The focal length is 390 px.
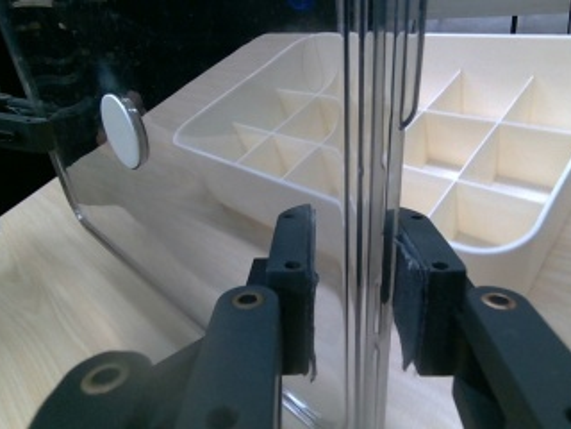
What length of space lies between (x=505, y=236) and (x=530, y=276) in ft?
0.136

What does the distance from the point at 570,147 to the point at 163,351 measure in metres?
0.302

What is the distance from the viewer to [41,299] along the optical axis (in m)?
0.376

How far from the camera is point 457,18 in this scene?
1.395 m

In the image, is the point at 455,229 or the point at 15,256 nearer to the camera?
the point at 455,229

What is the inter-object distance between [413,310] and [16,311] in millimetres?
411

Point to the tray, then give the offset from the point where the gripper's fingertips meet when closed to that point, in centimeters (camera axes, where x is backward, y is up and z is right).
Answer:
[516, 260], offset (-4.8, -1.3, 8.2)

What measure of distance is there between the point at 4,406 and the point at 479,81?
0.440 metres

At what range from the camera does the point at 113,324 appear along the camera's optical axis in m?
0.318

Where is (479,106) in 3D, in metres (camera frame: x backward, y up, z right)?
(-0.315, 0.091, 0.164)

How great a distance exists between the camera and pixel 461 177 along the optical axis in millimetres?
233

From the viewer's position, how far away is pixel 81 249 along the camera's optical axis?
0.412 meters

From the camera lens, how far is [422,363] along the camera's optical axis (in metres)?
0.078

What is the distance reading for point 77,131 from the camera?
271mm

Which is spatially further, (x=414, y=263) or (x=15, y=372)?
(x=15, y=372)

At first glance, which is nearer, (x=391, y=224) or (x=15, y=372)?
(x=391, y=224)

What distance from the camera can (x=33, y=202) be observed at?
53.4cm

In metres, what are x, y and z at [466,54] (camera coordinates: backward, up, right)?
(-0.300, 0.129, 0.146)
